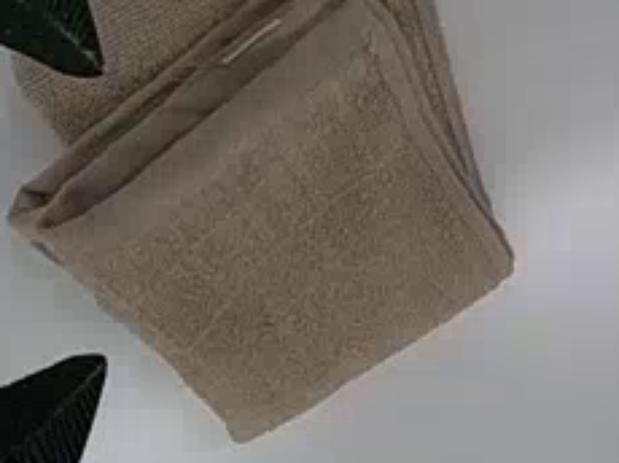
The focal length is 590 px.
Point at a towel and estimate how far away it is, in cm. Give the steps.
Position in the image: (257, 203)
Opposite edges: (82, 278), (443, 92)
Apparent span = sqrt((443 - 82)**2 + (278 - 92)**2) = 406 px
Physical span ~ 18.7 cm
Depth = focal length * physical span / apparent span = 590 * 18.7 / 406 = 27.2 cm
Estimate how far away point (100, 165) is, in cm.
24.1
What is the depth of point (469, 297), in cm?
30.2
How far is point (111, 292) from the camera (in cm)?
24.7
